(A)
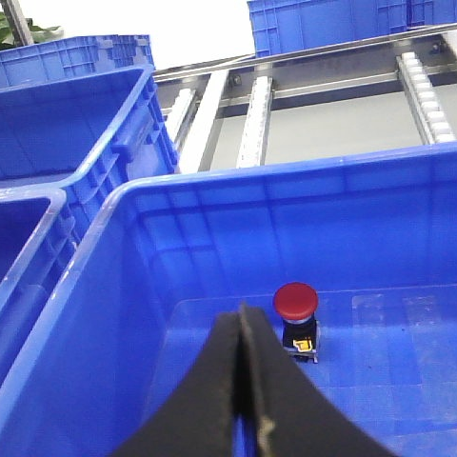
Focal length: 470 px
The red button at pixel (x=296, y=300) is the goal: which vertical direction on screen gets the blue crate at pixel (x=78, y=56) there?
down
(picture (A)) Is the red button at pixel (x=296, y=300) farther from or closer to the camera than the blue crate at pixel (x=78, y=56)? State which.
closer
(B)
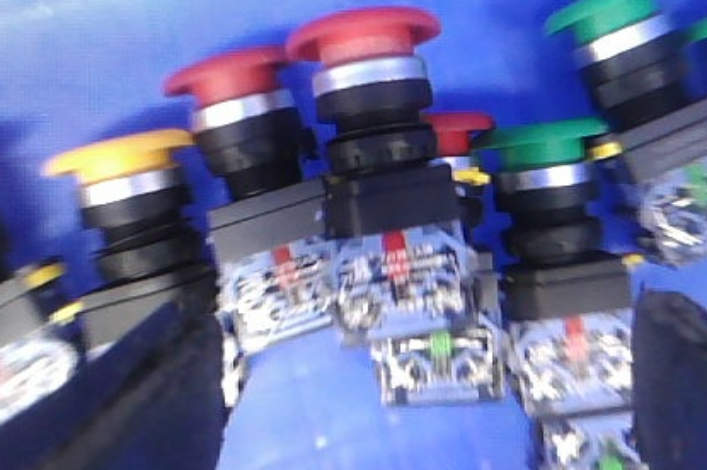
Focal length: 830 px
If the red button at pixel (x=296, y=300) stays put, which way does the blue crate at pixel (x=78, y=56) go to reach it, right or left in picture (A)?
right
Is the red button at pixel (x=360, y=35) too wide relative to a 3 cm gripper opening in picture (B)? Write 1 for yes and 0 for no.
0
